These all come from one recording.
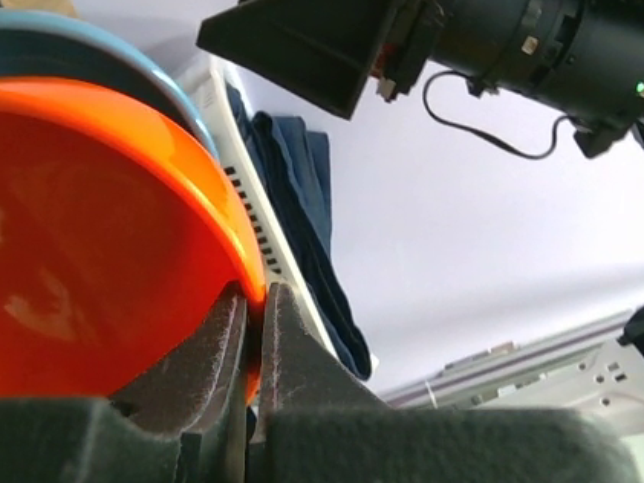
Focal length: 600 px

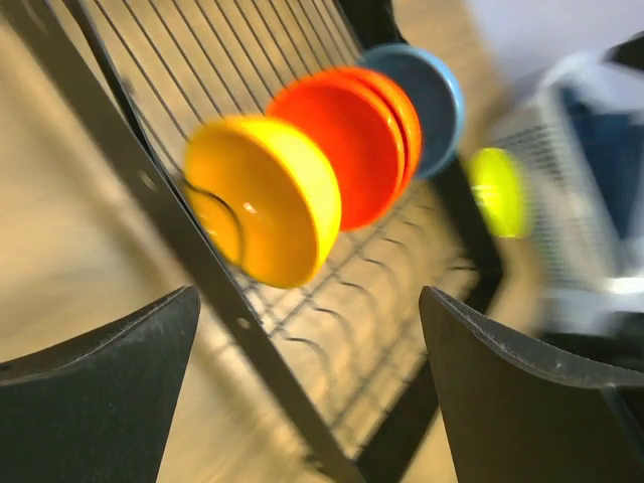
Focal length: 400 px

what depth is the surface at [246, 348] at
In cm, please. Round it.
27
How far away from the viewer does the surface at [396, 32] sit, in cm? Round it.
38
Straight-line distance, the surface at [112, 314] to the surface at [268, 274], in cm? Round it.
10
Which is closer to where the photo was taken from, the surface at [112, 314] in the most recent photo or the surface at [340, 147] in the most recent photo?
surface at [112, 314] in the most recent photo
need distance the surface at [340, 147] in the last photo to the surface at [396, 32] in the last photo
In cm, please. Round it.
18
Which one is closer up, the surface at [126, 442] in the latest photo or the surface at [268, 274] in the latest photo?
surface at [126, 442] in the latest photo
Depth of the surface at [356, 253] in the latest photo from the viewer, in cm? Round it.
37
